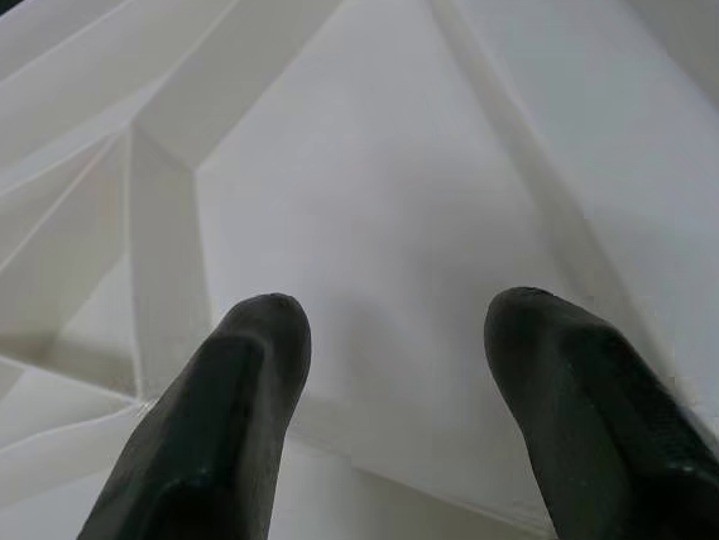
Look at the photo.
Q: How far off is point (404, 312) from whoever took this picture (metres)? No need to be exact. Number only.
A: 0.14
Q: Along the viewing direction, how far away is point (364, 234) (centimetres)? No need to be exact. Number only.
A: 16
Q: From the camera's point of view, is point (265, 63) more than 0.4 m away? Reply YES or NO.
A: NO
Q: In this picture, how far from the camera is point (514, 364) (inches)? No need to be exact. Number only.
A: 4
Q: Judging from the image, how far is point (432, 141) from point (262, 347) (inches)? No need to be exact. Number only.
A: 4
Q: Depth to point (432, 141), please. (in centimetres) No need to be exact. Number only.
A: 17
